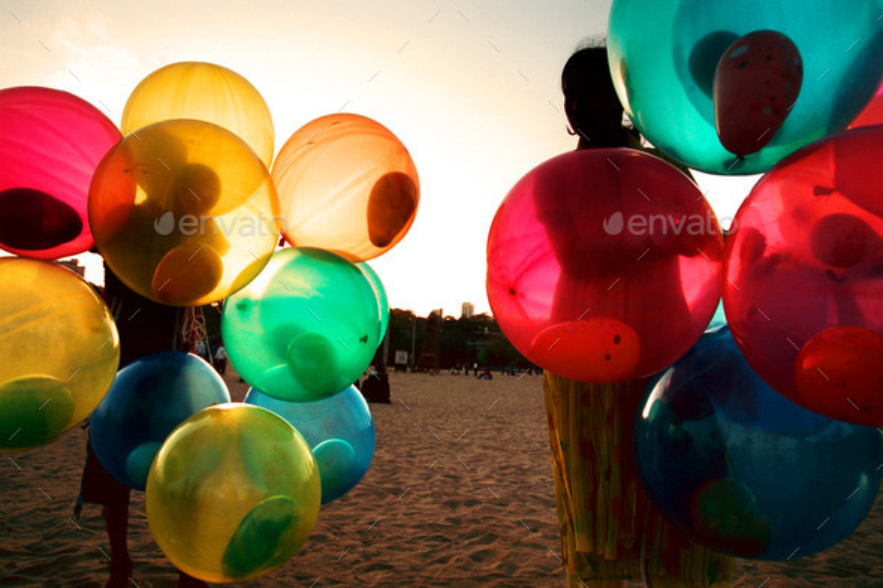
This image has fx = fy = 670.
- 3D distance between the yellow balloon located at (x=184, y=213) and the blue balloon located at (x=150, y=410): 0.58 metres
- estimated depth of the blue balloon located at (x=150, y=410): 1.57 metres
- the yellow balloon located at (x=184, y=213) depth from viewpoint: 1.24 metres
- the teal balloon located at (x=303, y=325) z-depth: 1.48 metres
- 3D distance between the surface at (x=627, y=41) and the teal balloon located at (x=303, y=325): 0.89 metres
